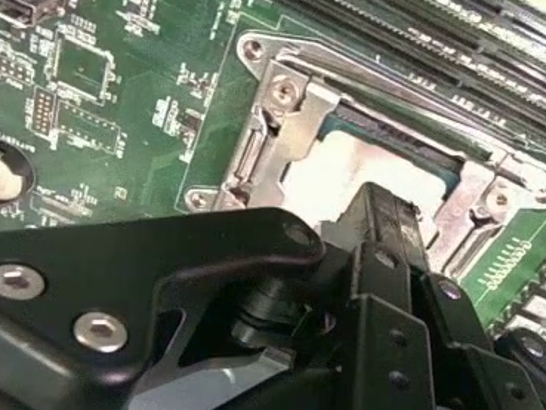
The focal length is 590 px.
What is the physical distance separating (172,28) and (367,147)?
6.4cm

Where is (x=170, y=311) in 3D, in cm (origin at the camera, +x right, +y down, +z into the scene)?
(-1.6, 1.6, 9.1)

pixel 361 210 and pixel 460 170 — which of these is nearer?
pixel 361 210

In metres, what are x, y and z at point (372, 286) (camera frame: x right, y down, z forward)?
(0.018, 0.015, 0.106)

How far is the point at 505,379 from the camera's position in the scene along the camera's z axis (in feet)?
0.294

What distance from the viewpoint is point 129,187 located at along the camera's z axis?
0.676 ft

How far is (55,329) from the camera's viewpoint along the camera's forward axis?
0.071 m

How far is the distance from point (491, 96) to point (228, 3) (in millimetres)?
76

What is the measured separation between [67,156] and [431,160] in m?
0.120

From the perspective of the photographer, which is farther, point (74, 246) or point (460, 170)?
point (460, 170)

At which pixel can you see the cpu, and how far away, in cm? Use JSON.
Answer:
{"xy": [329, 172], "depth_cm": 17.5}

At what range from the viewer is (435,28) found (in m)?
0.151

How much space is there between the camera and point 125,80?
0.606 feet

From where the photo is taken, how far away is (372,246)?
0.120m

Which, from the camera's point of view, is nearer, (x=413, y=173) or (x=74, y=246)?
(x=74, y=246)

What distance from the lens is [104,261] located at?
85 millimetres

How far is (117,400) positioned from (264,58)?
11.7 cm

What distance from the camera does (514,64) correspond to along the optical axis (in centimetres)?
15.1
